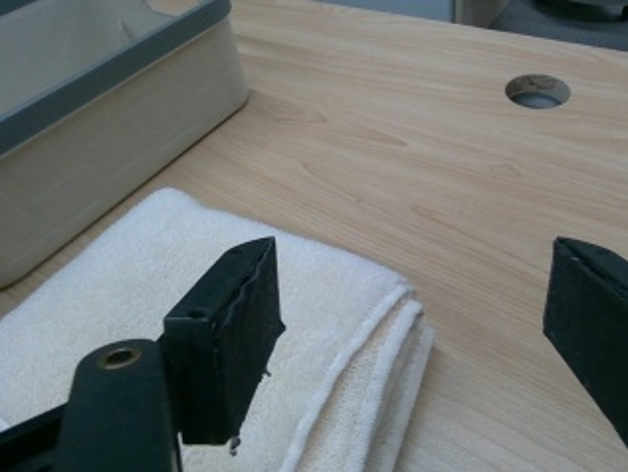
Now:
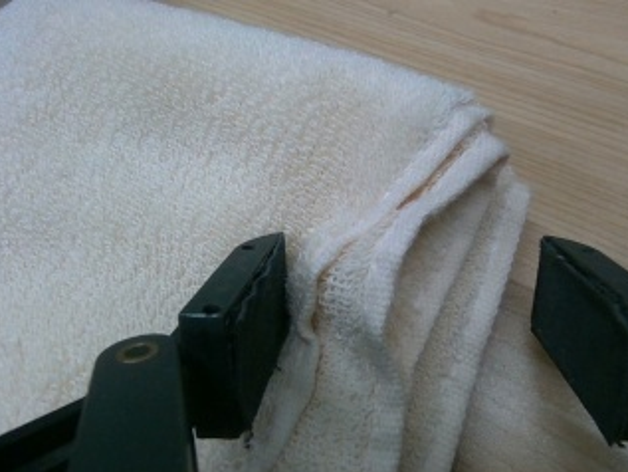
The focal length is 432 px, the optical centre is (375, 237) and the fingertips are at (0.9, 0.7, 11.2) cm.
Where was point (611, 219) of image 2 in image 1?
[483, 349]
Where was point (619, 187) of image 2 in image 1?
[489, 329]
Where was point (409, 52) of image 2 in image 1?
[370, 231]
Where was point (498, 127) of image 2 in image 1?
[421, 287]
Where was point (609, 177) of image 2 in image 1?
[484, 322]
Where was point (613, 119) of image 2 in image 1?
[489, 286]
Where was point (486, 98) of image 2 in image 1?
[416, 266]
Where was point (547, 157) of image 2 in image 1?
[450, 308]
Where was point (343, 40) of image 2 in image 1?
[329, 223]
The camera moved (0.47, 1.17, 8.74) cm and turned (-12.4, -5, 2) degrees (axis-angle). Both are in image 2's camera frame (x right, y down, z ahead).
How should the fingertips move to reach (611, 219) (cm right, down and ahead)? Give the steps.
Same point in image 1: (483, 349)
Lens distortion: small
Corrected for the turn = (483, 349) rotated by (12.4, 5, -2) degrees = (522, 250)
Parallax in x = 522 - 611 = -89 px
Pixels from centre = 522 - 375 = 147 px
Depth = (focal length * move right - pixels from centre * move ahead) / parallax = (432 * 0.47 - 147 * 8.74) / (-89) = (203.04 - 1284.78) / (-89) = -1081.74 / (-89) = 12.2 cm
Right of the camera = (x - centre x) * depth / focal length = (611 - 375) * 12.2 / 432 = 6.7 cm
Down from the camera = (y - centre y) * depth / focal length = (219 - 237) * 12.2 / 432 = -0.5 cm
From the fingertips = (right, down, depth) - fingertips = (6.7, -0.5, 12.2) - (0.9, 0.7, 11.2) = (5.8, -1.2, 1.0) cm
If I closed now, would that point be between the fingertips? no
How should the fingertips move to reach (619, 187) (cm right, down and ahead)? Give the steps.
Same point in image 1: (489, 329)
Lens distortion: small
Corrected for the turn = (489, 329) rotated by (12.4, 5, -2) degrees = (529, 231)
Parallax in x = 529 - 619 = -90 px
Pixels from centre = 529 - 375 = 154 px
Depth = (focal length * move right - pixels from centre * move ahead) / parallax = (432 * 0.47 - 154 * 8.74) / (-90) = (203.04 - 1345.96) / (-90) = -1142.92 / (-90) = 12.7 cm
Right of the camera = (x - centre x) * depth / focal length = (619 - 375) * 12.7 / 432 = 7.2 cm
Down from the camera = (y - centre y) * depth / focal length = (187 - 237) * 12.7 / 432 = -1.5 cm
From the fingertips = (right, down, depth) - fingertips = (7.2, -1.5, 12.7) - (0.9, 0.7, 11.2) = (6.3, -2.2, 1.5) cm
If I closed now, would that point be between the fingertips? no
